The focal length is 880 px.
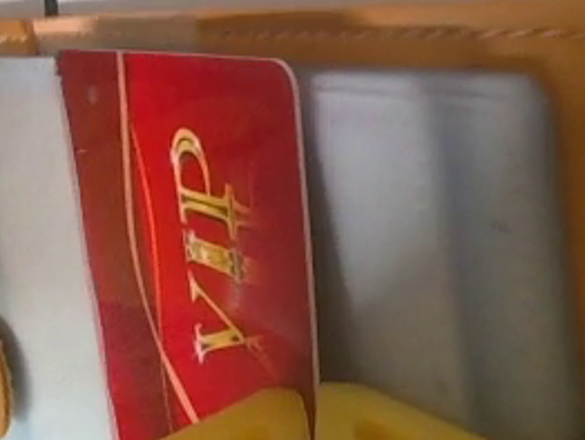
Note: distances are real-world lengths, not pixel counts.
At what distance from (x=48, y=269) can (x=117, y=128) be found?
1.53 inches

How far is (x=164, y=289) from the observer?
11.7 centimetres

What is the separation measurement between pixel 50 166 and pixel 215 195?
0.144ft

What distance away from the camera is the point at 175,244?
112 mm

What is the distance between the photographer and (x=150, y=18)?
11.6cm

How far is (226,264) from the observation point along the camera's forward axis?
4.14 inches

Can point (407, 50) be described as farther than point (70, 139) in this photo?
No

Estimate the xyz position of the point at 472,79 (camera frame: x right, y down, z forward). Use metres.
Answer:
(0.016, -0.013, 0.079)

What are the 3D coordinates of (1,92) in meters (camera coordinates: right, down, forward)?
(-0.047, -0.021, 0.142)

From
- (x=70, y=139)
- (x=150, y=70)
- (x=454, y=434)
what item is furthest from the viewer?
(x=70, y=139)

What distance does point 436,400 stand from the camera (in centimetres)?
9.4

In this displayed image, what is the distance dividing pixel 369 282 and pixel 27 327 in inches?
3.25

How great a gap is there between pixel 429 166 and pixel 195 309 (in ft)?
0.133

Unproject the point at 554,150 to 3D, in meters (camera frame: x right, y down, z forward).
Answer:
(0.023, -0.006, 0.077)

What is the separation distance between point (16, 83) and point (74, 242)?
27 millimetres

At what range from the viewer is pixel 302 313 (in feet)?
0.318

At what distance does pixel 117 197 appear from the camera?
0.394 feet

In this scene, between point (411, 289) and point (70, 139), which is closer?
point (411, 289)

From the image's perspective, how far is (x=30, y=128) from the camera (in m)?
0.138

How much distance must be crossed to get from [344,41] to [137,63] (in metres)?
0.031

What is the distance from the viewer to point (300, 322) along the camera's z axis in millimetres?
98

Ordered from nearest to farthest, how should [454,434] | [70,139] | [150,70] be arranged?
[454,434]
[150,70]
[70,139]
